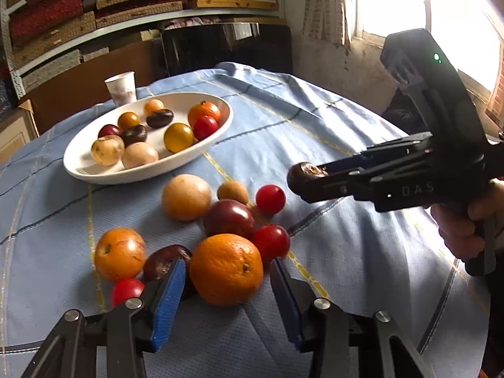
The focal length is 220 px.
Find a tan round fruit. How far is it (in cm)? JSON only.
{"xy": [186, 198], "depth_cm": 18.0}
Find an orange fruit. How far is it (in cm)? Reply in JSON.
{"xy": [225, 265], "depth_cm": 11.8}
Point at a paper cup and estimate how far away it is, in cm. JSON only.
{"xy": [120, 85], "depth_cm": 38.7}
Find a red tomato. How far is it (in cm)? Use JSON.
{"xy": [128, 287], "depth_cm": 12.5}
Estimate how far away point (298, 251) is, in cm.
16.7
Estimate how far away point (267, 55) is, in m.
1.233
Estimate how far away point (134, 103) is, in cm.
35.3
